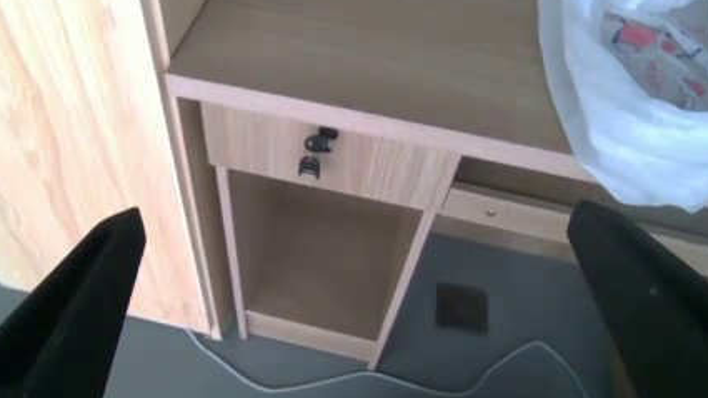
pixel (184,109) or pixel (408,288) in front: pixel (184,109)
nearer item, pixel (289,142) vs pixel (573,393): pixel (289,142)
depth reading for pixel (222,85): 52.8 cm
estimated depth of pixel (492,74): 58.9 cm
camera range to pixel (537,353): 111.6 cm
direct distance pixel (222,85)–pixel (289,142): 9.1 cm
